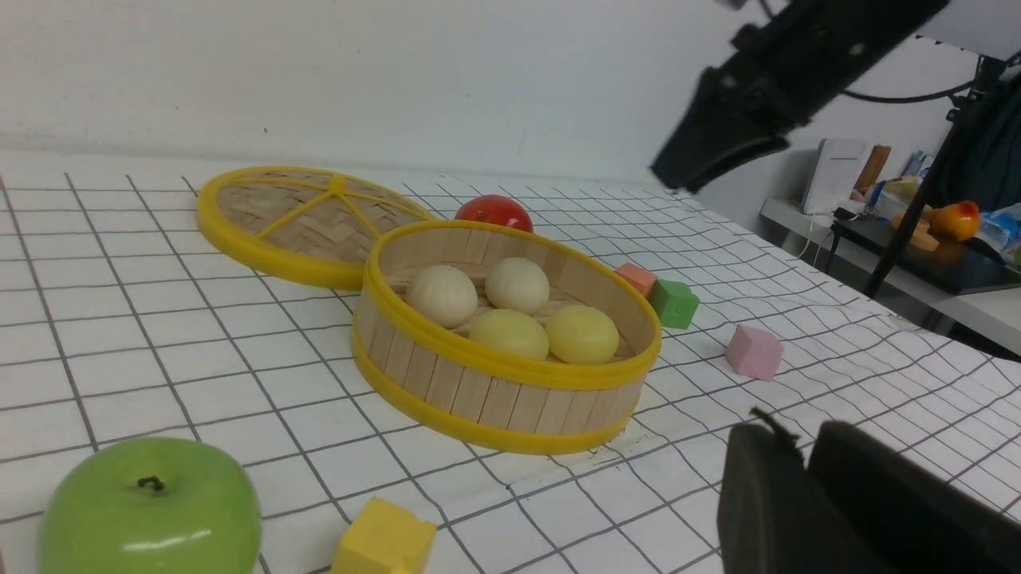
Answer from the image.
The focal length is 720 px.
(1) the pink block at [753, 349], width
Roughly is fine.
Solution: 5 centimeters
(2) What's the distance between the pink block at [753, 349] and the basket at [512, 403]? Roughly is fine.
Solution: 29 centimeters
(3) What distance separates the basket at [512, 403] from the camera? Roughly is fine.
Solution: 44 centimeters
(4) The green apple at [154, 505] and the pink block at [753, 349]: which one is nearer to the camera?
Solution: the green apple
